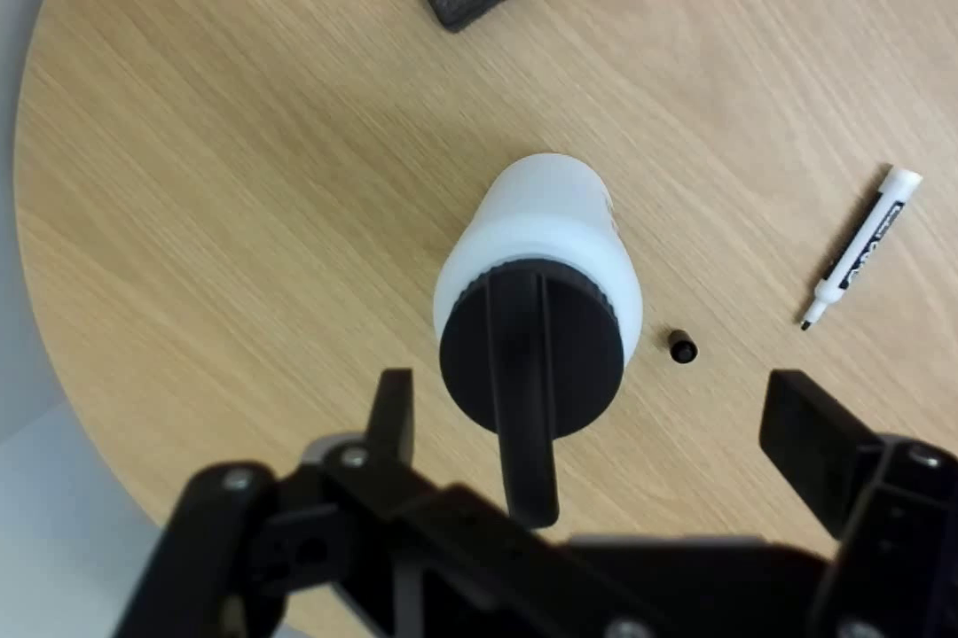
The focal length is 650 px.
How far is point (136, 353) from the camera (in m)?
0.558
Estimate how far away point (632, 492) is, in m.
0.532
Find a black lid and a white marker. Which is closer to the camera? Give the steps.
Black lid: at (531, 348), depth ≈ 20.4 cm
White marker: at (902, 180), depth ≈ 40.6 cm
Compare the depths: 20.4 < 40.6
Closer to the camera: black lid
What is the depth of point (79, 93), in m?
0.477
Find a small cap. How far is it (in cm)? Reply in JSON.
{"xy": [681, 346], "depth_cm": 45.8}
